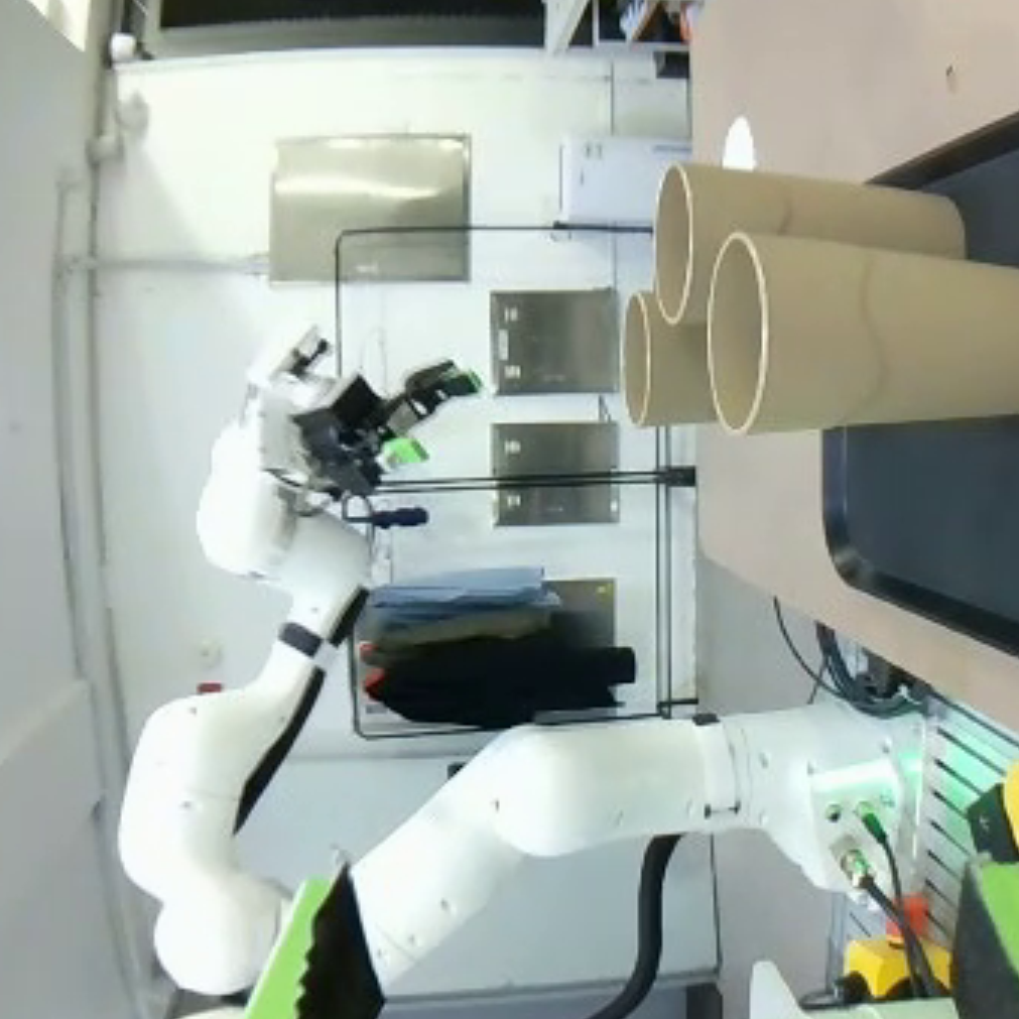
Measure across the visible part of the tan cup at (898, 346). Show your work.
Real size ≈ 7.1 cm
Edge pixels: (892, 422), (906, 256)
Size in pixels = √((906 − 892)² + (422 − 256)²) = 167 px
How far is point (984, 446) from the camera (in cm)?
55.7
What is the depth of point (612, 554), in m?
4.290
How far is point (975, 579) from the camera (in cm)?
58.1
